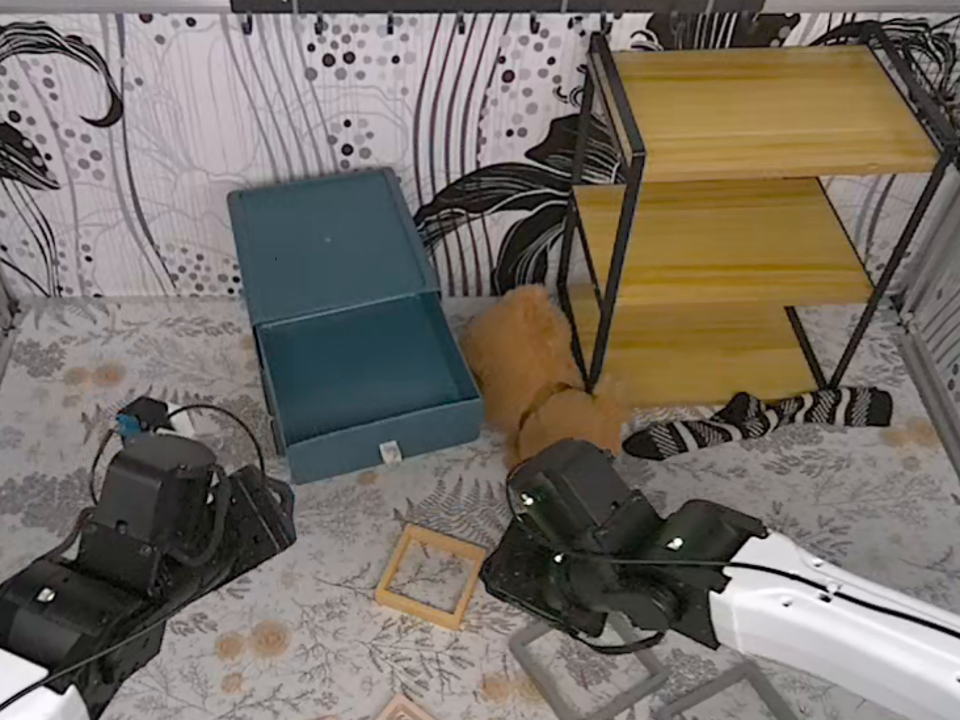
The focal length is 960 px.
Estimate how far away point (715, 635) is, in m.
0.583
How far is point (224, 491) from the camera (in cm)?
67.9
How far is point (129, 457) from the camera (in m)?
0.558
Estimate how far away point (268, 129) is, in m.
1.083
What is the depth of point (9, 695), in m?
0.487
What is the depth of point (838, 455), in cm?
108.5
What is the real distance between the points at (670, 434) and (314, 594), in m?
0.428
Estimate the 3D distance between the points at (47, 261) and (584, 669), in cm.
82.6
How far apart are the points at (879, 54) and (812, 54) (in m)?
0.070
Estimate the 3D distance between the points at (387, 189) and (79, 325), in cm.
45.5
